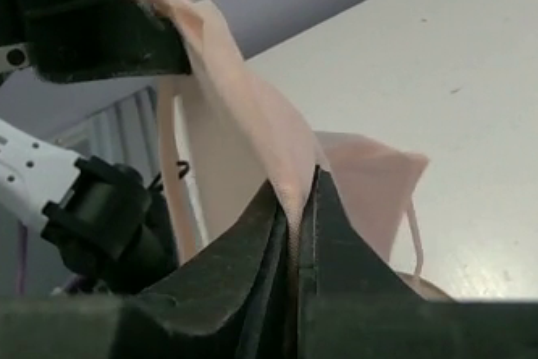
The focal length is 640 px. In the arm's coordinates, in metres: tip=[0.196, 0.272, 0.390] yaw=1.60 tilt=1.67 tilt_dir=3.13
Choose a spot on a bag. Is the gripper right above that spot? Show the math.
Bag: pixel (249, 138)
Spot straight below the gripper: (302, 182)
Offset right in the picture: about -0.008 m
Offset up in the picture: about 0.003 m
Picture right, in the arm's axes = (cos(yaw), sin(yaw)) = (cos(1.60), sin(1.60)) = (-0.029, 1.000)
Picture up, in the arm's axes = (-sin(yaw), cos(yaw)) = (-1.000, -0.029)
Move = offset right * picture right + offset up * picture up = -0.008 * (-0.029, 1.000) + 0.003 * (-1.000, -0.029) = (-0.003, -0.008) m
New position = tip + move = (0.196, 0.272) + (-0.003, -0.008) = (0.193, 0.264) m
Distance to move = sqrt((-0.003)^2 + (-0.008)^2) = 0.009 m
Lined up (within 0.02 m)? 0.009 < 0.02, so yes
